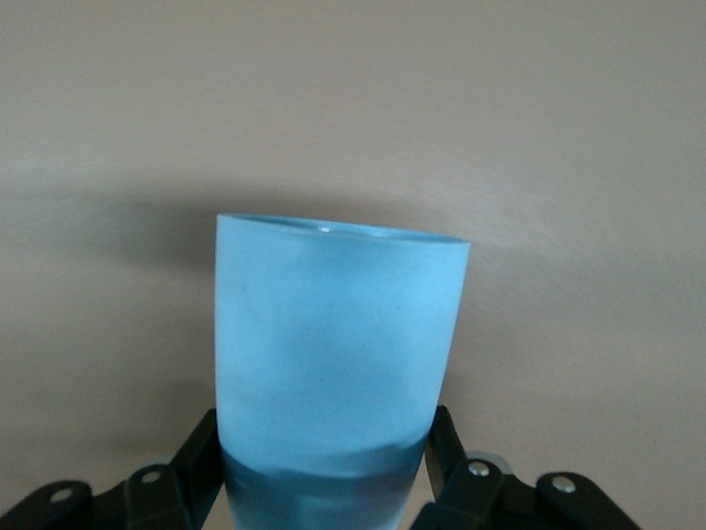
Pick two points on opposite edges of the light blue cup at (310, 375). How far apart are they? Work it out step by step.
Physical size ~ 6.2 cm
Edges: (216, 370), (440, 383)
Size in pixels = sqrt((440 - 216)**2 + (383 - 370)**2) = 224 px
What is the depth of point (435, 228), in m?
0.182
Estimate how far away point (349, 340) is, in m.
0.097
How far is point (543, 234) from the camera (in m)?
0.182
